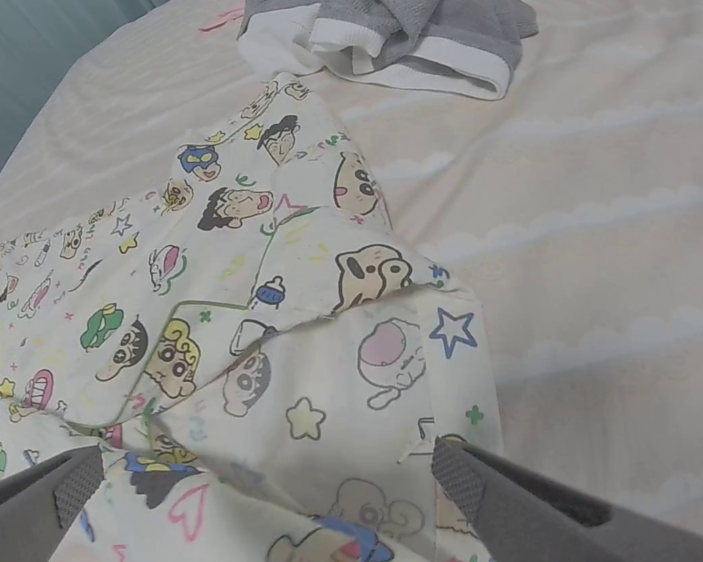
Relative to the camera, the spot at pixel (353, 460) sits at a depth of 158 millimeters.
The distance between the lens and the spot at pixel (22, 87) is 1059 millimeters.
The spot at pixel (445, 59) lies at a distance from the spot at pixel (297, 442) of about 300 millimeters.
From the camera's viewpoint, the closer of the spot at pixel (297, 442) and the spot at pixel (445, 59) is the spot at pixel (297, 442).
When the spot at pixel (550, 75) and the spot at pixel (88, 386) are compared by distance to the camera, the closer is the spot at pixel (88, 386).
As far as I can tell, the spot at pixel (369, 299) is 178 millimeters from the camera.
